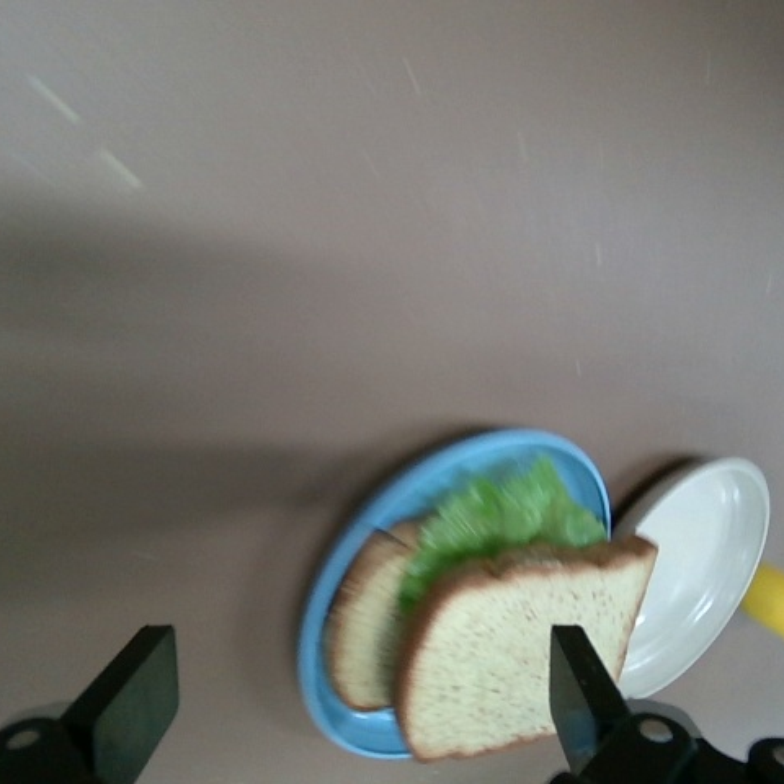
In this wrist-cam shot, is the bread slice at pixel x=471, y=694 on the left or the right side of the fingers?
right

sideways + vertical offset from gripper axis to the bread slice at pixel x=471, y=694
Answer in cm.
right 4.2 centimeters and down 9.3 centimeters

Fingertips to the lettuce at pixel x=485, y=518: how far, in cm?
16.0 centimeters

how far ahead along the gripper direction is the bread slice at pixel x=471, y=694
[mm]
133 millimeters

